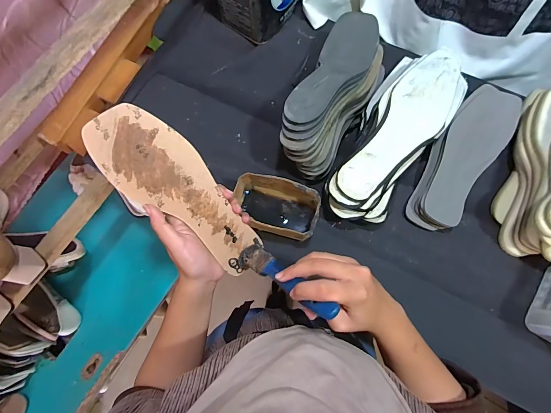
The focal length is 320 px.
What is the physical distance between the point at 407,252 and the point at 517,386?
25.0cm

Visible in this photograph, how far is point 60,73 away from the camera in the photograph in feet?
1.292

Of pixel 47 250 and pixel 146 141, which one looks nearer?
pixel 146 141

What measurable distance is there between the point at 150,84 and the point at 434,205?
527 millimetres

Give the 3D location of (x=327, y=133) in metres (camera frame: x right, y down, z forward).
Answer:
(0.078, -0.108, 0.468)

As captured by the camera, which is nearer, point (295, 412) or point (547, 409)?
point (295, 412)

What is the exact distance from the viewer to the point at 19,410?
70.8 centimetres

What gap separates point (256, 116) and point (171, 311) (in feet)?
1.178

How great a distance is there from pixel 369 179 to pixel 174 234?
274 millimetres

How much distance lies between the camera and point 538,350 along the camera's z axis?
1.488ft

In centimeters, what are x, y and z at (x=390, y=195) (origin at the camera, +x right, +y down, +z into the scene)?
(17.2, -1.7, 47.3)

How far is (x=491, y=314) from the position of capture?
46.4cm

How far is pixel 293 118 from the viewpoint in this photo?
1.372 feet

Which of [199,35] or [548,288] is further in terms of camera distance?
[199,35]

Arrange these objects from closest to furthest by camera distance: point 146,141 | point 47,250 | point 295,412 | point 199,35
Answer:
1. point 295,412
2. point 146,141
3. point 47,250
4. point 199,35

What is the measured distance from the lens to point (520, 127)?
19.58 inches

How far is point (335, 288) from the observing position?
0.914 feet

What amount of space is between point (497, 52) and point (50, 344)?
1188 mm

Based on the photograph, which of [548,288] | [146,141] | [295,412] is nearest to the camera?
[295,412]

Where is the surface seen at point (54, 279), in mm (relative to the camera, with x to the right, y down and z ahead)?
(-547, 182, 785)

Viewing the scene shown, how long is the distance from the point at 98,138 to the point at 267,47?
1.287ft

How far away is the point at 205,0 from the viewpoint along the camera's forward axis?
2.014 ft

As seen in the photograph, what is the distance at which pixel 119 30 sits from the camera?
1.960 ft
